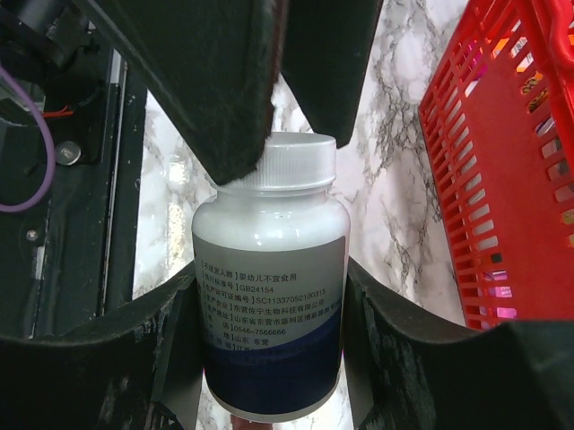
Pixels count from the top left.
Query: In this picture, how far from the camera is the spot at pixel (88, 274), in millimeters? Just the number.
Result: 385
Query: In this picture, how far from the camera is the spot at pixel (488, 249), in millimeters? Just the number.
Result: 322
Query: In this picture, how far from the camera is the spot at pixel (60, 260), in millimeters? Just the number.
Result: 385
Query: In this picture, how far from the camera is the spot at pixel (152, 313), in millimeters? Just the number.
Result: 85
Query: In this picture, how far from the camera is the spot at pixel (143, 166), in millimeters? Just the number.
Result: 419
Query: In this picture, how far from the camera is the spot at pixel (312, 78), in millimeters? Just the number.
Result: 150
